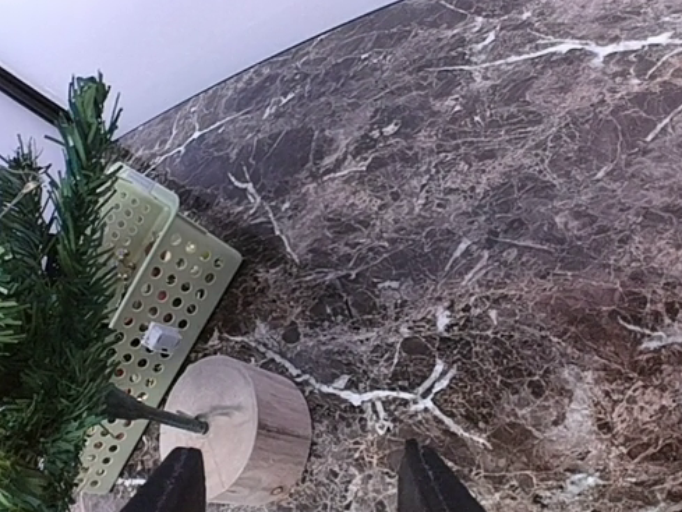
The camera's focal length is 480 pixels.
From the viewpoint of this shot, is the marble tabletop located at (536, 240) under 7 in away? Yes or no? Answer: no
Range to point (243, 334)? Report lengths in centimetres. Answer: about 36.4 cm
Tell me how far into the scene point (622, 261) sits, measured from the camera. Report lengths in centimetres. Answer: about 21.8 cm
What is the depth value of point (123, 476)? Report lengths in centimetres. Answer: about 37.6 cm
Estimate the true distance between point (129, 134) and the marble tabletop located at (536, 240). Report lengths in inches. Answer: about 28.0 in
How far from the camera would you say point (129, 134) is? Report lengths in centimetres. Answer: about 74.6 cm
